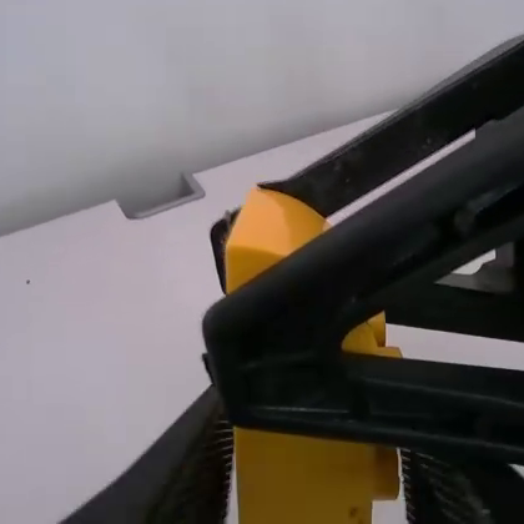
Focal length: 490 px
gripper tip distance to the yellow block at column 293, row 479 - 0.02m.
